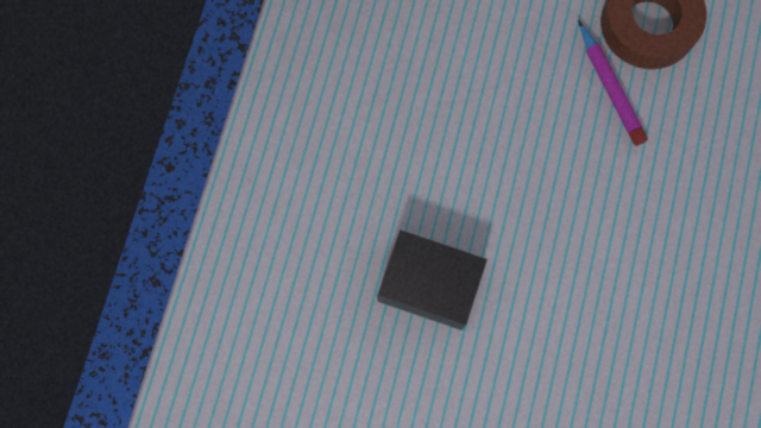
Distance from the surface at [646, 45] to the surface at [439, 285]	20.6 cm
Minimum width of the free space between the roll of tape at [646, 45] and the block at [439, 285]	16.8 cm
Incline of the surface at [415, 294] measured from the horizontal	0 deg
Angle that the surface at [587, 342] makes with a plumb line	90 deg
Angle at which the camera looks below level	77 deg
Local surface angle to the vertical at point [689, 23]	90 deg
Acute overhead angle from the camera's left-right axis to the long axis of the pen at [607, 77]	67 deg
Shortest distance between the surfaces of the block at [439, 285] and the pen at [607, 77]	12.6 cm
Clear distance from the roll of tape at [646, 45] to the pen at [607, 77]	0.7 cm
